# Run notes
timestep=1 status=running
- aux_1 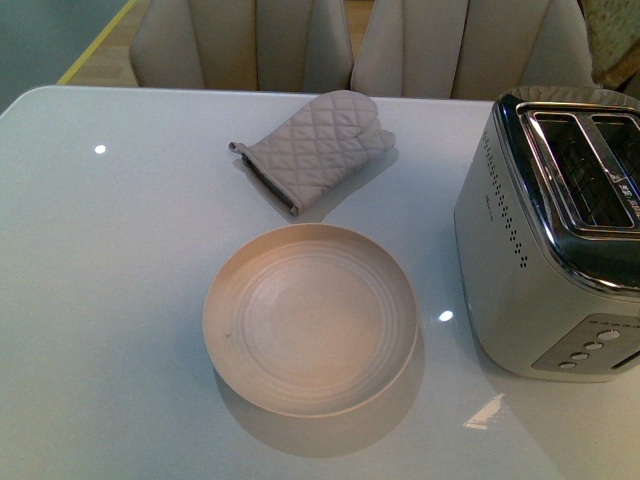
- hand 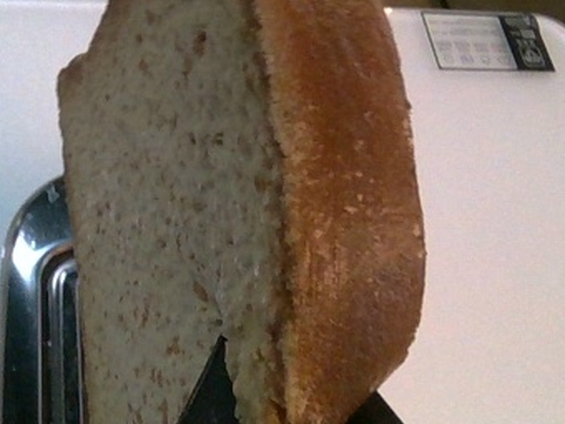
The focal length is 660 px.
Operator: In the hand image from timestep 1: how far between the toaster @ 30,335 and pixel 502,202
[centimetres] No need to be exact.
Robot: 46
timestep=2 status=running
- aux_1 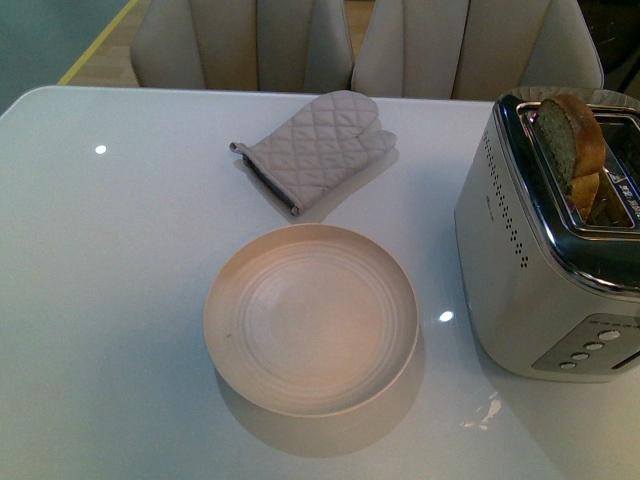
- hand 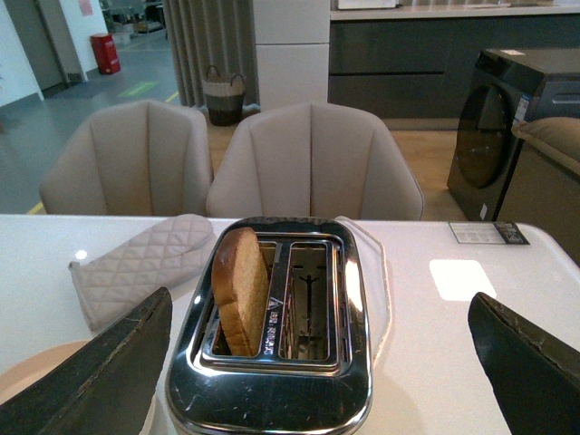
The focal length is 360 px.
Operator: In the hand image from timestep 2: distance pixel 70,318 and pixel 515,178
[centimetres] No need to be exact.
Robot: 176
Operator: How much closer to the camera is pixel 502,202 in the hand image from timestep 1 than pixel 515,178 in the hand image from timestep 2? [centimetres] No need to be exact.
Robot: 101
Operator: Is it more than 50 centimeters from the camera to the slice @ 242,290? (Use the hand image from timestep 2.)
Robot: No.
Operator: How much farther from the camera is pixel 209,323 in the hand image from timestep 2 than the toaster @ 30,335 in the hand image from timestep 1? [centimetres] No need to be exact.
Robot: 4
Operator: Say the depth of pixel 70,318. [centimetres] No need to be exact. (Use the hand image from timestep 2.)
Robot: 54
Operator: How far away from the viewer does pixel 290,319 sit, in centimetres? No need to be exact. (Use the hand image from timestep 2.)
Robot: 33
